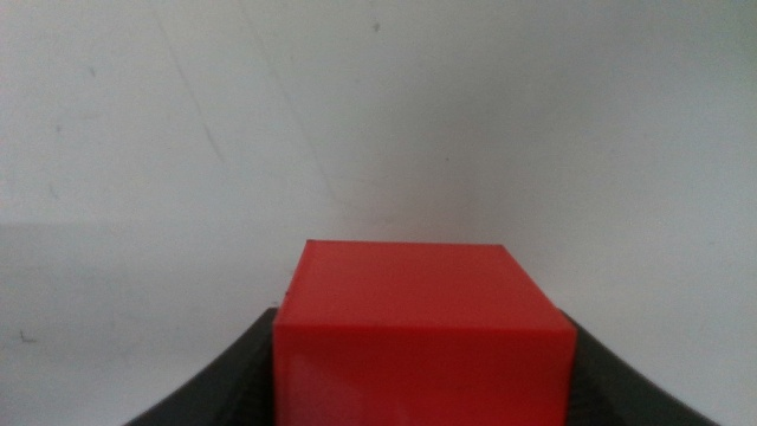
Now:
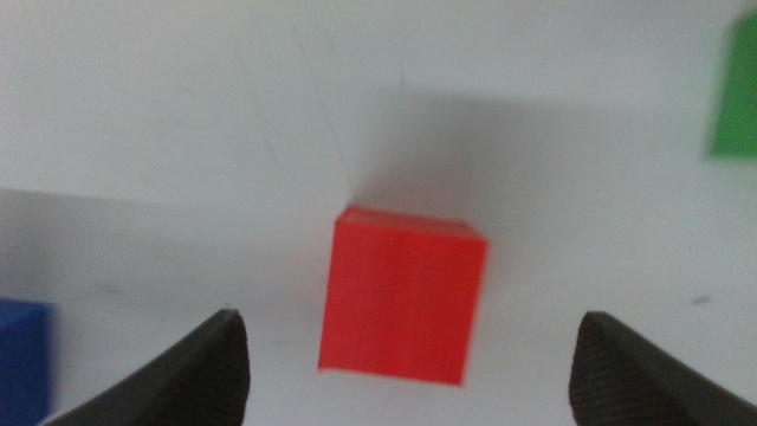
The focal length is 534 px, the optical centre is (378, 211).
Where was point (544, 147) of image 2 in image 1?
[588, 80]
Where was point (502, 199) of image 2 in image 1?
[532, 160]
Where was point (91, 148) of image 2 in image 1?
out of view
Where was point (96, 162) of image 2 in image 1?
out of view
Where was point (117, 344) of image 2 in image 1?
[49, 402]
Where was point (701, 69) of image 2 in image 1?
out of view
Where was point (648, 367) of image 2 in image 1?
on the gripper
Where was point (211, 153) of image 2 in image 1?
[118, 142]
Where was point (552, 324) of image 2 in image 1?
[611, 317]
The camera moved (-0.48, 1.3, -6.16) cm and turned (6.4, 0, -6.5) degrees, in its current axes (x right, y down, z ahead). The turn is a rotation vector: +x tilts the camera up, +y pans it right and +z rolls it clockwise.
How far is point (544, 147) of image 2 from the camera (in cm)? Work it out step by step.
In image 1: (588, 80)
Lens distortion: small
With the camera's turn undone = (588, 80) rotated by (-6.4, 0, 6.5) degrees = (594, 166)
Disparity in x = 594 − 544 = 50 px
Pixels from centre = 594 − 378 = 216 px
Depth = (focal length × move right − pixels from centre × move ahead) / disparity = (534 × (-0.48) − 216 × (-6.16)) / 50 = (-256.32 − (-1330.56)) / 50 = 1074.24 / 50 = 21.5 cm
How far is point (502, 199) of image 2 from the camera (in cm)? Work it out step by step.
In image 1: (532, 160)
Lens distortion: small
With the camera's turn undone = (532, 160) rotated by (-6.4, 0, 6.5) degrees = (533, 237)
Disparity in y = 237 − 199 = 38 px
Pixels from centre = 237 − 211 = 26 px
Depth = (focal length × move down − pixels from centre × move ahead) / disparity = (534 × 1.3 − 26 × (-6.16)) / 38 = (694.2 − (-160.16)) / 38 = 854.36 / 38 = 22.5 cm
